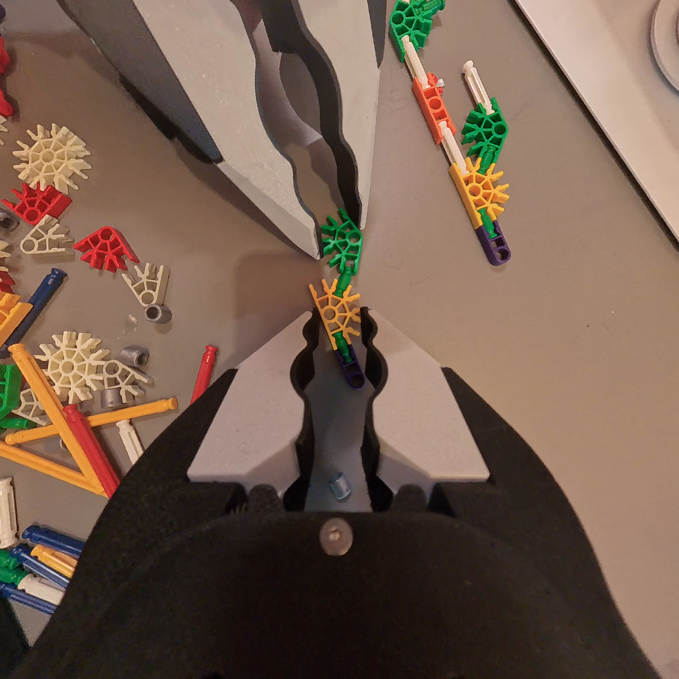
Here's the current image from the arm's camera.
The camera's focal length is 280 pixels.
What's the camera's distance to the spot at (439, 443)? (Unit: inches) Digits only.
2.8
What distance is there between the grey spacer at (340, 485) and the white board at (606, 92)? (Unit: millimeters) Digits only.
262
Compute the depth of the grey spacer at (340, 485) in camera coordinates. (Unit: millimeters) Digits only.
144
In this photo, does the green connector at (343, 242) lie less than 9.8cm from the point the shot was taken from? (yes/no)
No.
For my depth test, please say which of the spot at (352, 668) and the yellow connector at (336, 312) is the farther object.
yellow connector at (336, 312)
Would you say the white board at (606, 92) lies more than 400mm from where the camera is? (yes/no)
No.
